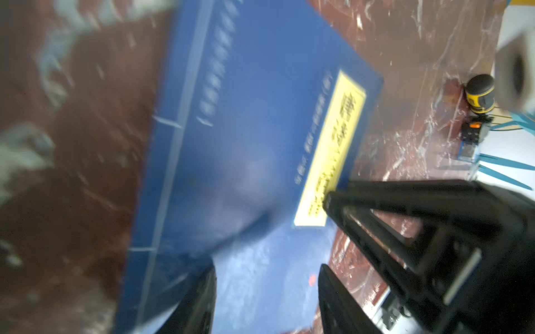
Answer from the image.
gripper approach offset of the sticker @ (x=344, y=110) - 0.070 m.
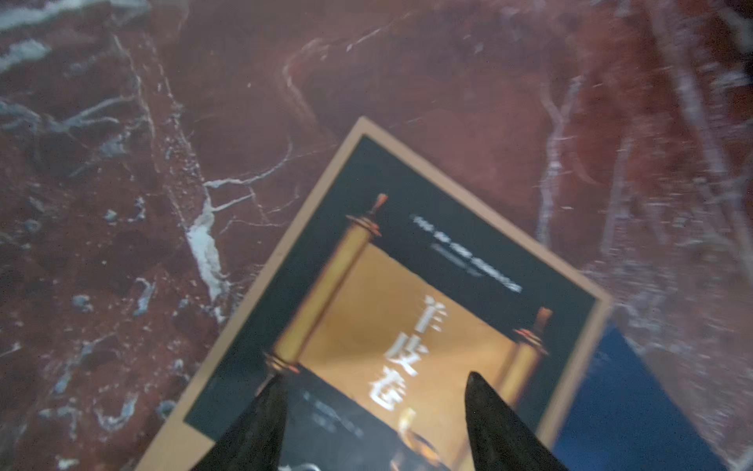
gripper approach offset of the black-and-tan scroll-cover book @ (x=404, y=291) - 0.032 m.
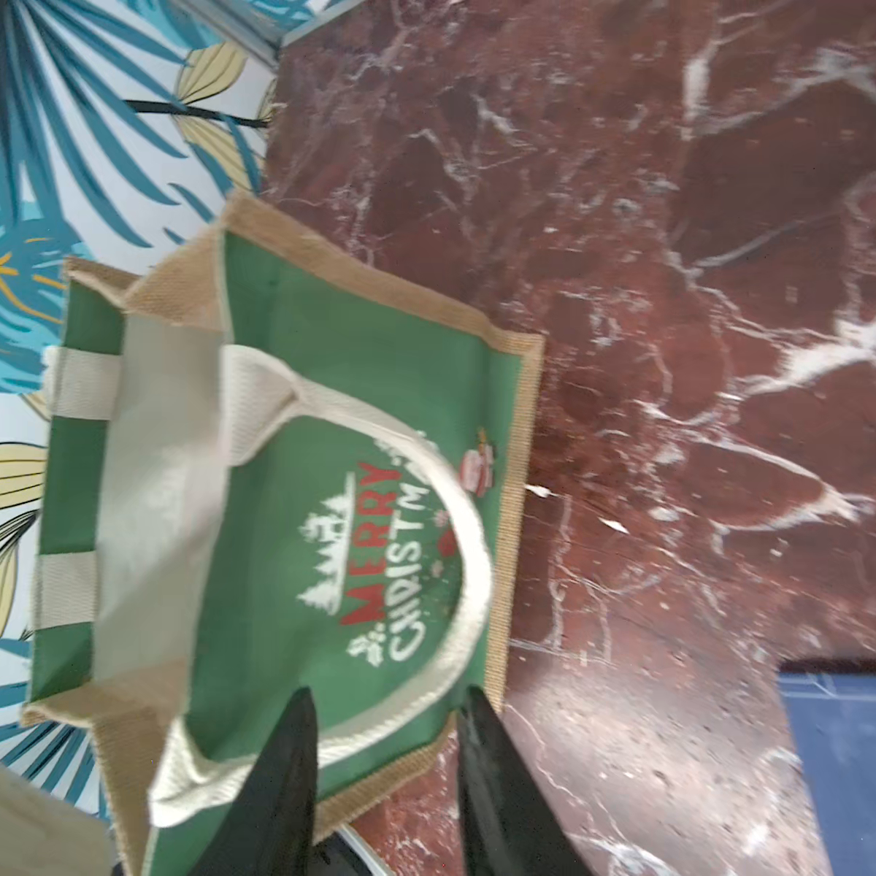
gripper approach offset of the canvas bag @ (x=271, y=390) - 0.100 m.
